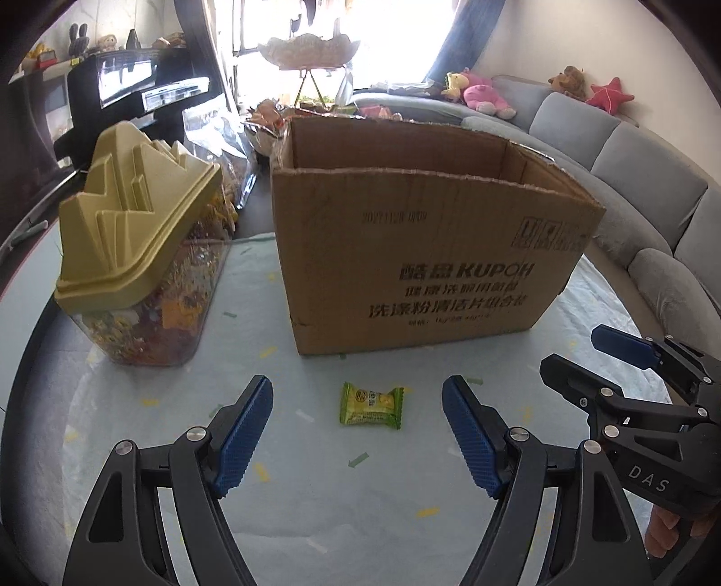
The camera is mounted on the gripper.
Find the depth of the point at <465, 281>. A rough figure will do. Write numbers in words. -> seven inches
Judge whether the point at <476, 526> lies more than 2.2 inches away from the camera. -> yep
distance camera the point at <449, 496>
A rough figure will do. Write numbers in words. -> six inches
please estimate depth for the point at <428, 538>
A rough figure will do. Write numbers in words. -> five inches
